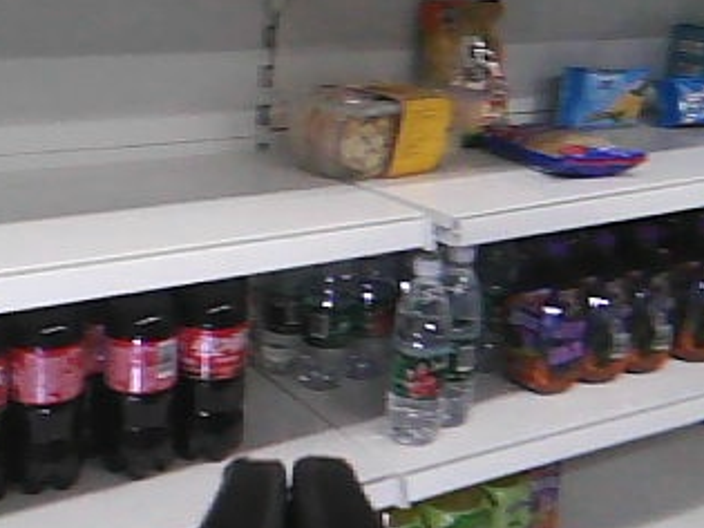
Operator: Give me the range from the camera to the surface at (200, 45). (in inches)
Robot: 51.5
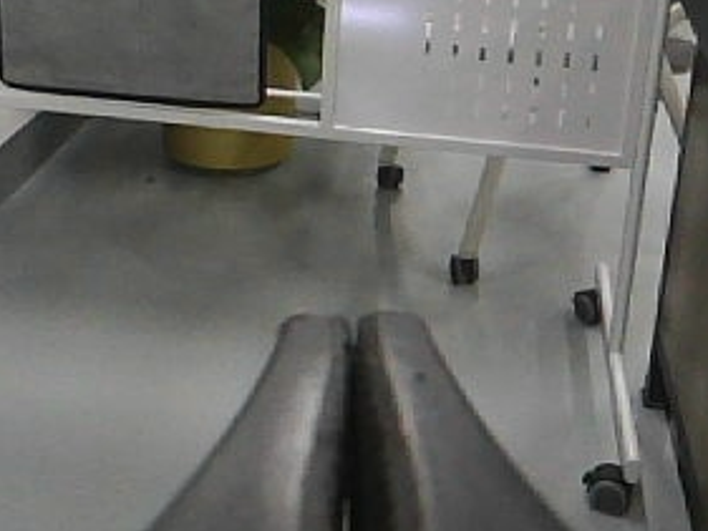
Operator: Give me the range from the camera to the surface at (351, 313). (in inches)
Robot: 84.3
